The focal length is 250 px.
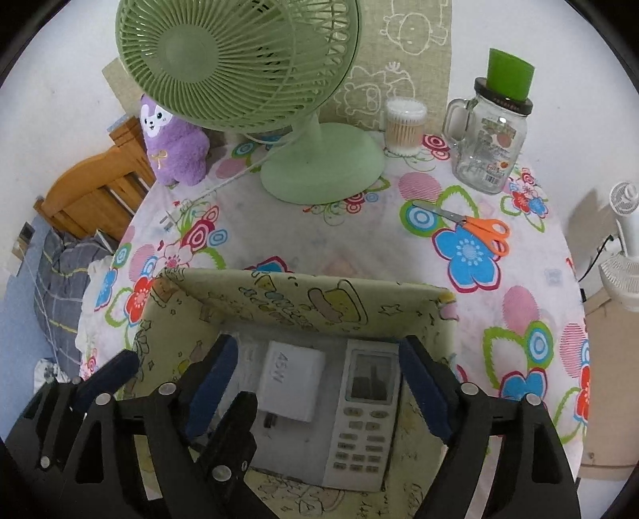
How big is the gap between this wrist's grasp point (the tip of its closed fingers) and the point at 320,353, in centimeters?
5.0

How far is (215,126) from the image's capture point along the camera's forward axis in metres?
0.182

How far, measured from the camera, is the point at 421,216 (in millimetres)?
255

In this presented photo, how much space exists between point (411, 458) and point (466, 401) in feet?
0.237

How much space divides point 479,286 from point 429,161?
19.2 cm

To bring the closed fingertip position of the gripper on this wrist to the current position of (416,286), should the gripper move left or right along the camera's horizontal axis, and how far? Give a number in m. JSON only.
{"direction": "right", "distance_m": 0.050}

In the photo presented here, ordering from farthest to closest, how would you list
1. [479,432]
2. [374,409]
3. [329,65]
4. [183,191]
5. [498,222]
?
1. [183,191]
2. [498,222]
3. [374,409]
4. [329,65]
5. [479,432]

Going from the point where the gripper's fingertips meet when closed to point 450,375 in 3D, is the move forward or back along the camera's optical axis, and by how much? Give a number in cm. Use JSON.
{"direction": "back", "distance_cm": 5.3}

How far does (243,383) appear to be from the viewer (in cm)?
18.2

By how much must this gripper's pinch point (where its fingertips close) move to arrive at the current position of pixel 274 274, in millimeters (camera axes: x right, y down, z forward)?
(-26, -36, 7)

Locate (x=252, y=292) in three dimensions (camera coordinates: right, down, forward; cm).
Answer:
(-4.0, 1.2, 14.5)

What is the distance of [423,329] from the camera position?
5.36 inches

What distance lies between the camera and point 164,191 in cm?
37.5

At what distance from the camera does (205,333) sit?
0.196 meters

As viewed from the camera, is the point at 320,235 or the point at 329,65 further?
the point at 320,235

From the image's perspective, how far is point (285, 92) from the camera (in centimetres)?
13.7

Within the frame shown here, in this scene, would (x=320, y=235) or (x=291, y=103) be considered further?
(x=320, y=235)

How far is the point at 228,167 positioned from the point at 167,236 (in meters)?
0.151

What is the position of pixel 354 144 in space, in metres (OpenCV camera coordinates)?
(0.049, -0.174, 0.298)

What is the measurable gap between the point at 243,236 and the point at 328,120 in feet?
0.802

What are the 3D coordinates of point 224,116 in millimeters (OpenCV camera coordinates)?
(-77, -129, 162)

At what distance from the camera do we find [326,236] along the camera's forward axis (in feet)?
0.859

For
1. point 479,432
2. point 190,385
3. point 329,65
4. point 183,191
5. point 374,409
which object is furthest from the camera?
point 183,191

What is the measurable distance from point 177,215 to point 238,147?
0.165m

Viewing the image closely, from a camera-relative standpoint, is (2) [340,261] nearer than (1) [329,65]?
No

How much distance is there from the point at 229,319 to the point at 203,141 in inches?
11.33

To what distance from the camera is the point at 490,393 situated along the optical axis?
0.522 ft
